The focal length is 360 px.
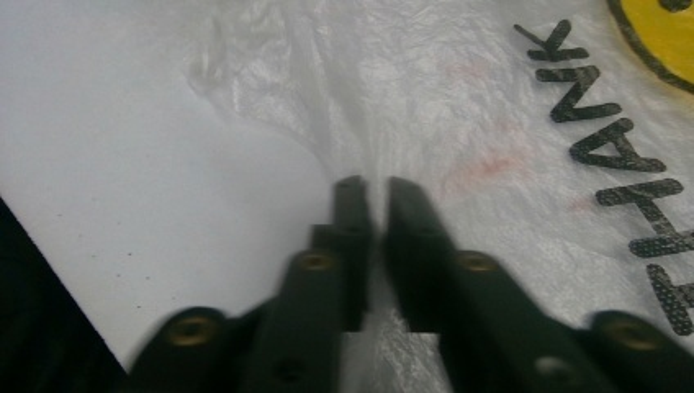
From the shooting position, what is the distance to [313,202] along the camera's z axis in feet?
0.350

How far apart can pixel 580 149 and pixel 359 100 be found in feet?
0.247

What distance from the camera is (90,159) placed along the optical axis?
0.411 ft

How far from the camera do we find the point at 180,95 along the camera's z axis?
0.128 meters

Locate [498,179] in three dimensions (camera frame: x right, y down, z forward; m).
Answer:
(0.046, -0.005, 0.108)

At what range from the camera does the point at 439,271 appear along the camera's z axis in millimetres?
74

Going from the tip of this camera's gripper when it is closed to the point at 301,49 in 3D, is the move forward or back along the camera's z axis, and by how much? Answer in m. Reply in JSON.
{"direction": "forward", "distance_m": 0.034}

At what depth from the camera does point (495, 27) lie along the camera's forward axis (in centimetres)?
14.8

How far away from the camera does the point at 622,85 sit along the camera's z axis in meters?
0.130

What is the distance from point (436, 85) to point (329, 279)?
91mm

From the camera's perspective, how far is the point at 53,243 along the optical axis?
11.4 cm

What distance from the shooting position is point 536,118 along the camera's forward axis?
0.121 meters

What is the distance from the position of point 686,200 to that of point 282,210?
0.389ft

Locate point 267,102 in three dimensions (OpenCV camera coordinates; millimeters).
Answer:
(-30, -36, 137)

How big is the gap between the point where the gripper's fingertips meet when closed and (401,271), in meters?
0.034

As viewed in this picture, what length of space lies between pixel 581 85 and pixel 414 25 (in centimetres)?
6.8

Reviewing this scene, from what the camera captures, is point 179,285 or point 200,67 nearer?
point 179,285

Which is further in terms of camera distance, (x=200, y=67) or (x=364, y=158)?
(x=200, y=67)

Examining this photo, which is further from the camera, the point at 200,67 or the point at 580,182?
the point at 200,67

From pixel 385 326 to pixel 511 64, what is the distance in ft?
0.359

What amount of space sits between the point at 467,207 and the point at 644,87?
3.48 inches

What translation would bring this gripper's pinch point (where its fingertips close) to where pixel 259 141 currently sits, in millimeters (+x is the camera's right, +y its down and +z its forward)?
(-40, -26, 14)

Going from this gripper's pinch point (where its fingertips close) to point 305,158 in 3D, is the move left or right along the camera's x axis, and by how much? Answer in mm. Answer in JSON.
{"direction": "left", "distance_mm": 22}

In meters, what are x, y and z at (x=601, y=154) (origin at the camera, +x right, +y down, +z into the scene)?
(0.082, -0.013, 0.113)

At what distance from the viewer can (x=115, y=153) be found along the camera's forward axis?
127mm
